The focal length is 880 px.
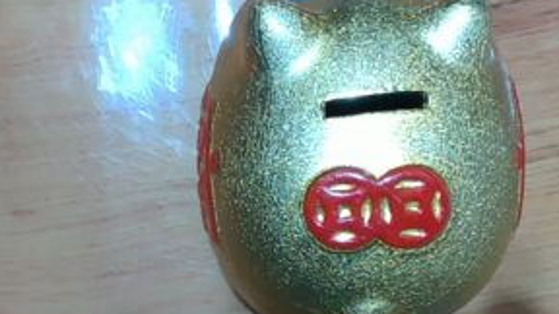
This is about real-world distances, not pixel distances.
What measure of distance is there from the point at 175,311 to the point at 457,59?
0.621ft

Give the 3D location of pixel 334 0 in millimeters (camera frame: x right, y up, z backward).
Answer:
(20, 58, -329)

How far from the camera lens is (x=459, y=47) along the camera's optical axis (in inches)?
12.60

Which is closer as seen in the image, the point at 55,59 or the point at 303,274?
the point at 303,274

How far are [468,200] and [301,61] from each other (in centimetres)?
7.7

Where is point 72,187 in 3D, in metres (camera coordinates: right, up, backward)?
(-0.101, -0.015, -0.421)

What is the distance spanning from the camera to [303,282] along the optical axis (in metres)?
0.32

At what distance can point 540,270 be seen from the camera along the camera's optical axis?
433 mm

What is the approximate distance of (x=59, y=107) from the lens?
42.2 centimetres

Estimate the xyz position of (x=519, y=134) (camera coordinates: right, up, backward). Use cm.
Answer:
(9.1, 0.8, -34.3)

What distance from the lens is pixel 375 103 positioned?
310 mm

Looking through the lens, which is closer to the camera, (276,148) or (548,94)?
(276,148)

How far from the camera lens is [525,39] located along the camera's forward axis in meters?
0.43

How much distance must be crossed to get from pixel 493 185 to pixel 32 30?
232 mm

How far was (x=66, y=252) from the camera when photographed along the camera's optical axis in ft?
1.38

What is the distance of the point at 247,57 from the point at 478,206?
0.10 meters

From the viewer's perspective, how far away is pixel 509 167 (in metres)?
0.33

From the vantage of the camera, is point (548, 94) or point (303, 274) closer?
point (303, 274)

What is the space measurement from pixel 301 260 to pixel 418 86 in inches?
2.92

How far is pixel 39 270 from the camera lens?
0.42 metres

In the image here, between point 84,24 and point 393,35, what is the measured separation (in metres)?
0.17
